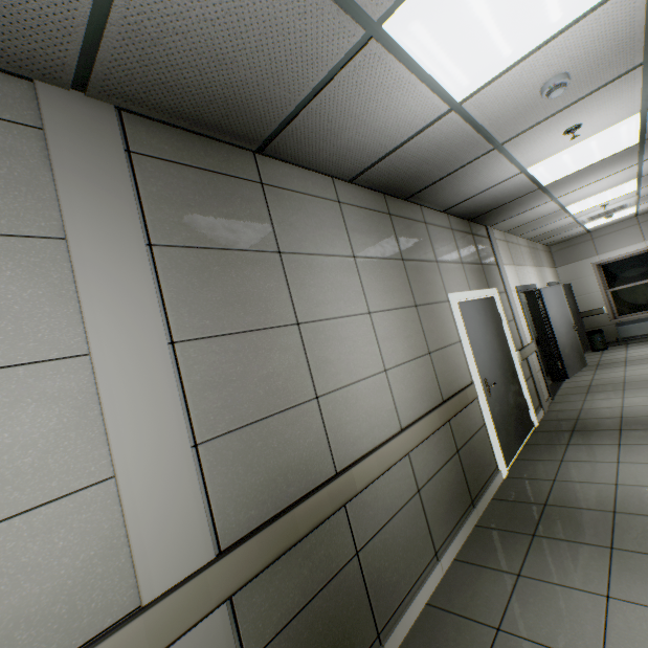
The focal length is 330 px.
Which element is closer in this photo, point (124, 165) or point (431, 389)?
point (124, 165)

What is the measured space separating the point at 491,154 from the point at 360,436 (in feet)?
9.37

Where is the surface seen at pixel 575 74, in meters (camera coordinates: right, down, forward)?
(1.73, -1.71, 2.34)

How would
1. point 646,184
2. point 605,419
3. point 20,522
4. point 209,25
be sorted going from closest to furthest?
point 20,522 < point 209,25 < point 605,419 < point 646,184

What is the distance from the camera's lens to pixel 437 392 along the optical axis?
324cm

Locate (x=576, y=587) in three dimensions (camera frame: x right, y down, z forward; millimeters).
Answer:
(1637, 1714, 2167)

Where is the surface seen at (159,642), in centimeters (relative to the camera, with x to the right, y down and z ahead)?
(-60, 117, 121)

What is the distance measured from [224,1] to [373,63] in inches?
32.0

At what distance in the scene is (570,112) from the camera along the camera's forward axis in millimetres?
2815

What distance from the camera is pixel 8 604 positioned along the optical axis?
1.02m

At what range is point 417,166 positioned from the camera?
3.05 m

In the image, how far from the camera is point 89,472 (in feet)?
4.05

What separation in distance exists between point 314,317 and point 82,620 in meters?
1.75

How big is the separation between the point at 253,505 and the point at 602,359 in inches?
387

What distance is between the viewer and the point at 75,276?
4.38 feet

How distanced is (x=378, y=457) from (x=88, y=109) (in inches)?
99.5

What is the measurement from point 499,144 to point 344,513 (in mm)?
3321

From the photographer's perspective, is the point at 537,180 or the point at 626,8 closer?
the point at 626,8

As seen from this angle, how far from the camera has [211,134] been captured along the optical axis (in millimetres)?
1983

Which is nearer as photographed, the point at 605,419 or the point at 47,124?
the point at 47,124

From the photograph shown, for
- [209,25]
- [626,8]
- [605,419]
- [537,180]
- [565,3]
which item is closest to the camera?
[209,25]

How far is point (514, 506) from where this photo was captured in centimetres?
322

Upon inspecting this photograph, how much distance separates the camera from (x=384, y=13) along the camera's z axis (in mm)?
1545
